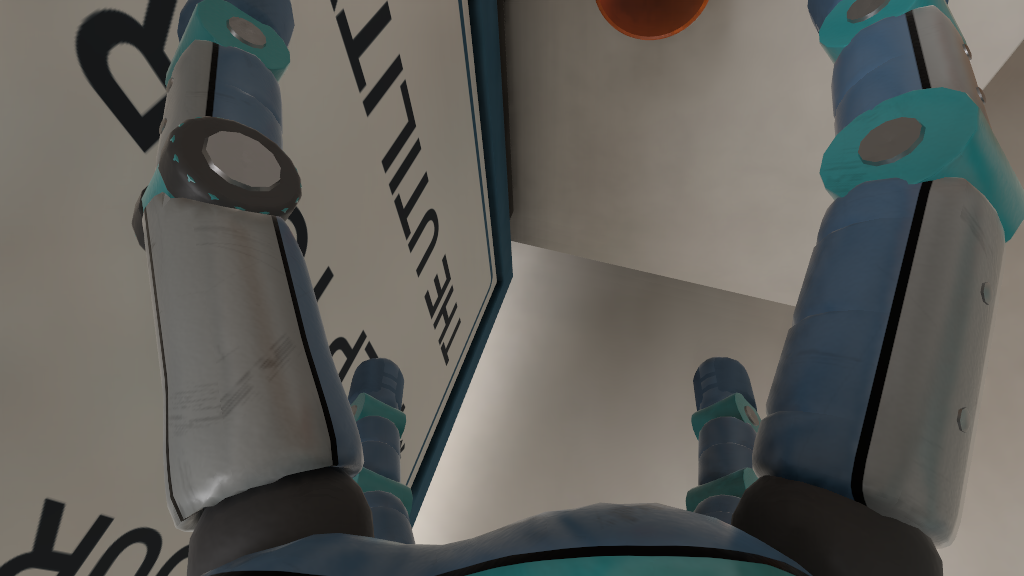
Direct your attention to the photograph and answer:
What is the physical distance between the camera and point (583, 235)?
570 millimetres

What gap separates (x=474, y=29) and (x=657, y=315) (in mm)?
490

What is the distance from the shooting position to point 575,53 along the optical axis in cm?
40.2

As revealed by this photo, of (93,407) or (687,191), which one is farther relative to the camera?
(687,191)

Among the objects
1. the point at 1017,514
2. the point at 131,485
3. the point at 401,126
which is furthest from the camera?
the point at 1017,514

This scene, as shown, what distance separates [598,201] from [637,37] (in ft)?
0.80

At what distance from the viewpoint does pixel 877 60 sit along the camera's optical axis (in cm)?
6.4

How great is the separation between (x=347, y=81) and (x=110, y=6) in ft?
0.35

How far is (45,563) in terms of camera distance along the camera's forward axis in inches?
5.84

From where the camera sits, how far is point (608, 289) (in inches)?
29.78

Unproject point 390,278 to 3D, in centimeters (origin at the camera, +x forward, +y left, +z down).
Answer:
(32.1, 7.5, -0.6)

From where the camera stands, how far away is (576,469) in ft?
2.01

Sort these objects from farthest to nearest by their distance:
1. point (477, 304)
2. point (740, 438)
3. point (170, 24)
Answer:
point (477, 304)
point (170, 24)
point (740, 438)

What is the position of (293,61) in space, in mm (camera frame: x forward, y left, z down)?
(195, 82, -85)

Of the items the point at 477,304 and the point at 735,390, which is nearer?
the point at 735,390

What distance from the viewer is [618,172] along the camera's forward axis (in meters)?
0.48

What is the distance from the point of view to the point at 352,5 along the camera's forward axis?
0.22 metres

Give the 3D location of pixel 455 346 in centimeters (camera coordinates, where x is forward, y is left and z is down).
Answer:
(49.2, 5.3, 5.5)

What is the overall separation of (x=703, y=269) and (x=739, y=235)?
0.210ft

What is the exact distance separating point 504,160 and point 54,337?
38.3cm

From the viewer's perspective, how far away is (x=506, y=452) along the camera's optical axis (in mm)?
628

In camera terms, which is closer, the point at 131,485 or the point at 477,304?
the point at 131,485

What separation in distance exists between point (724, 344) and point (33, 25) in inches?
28.20
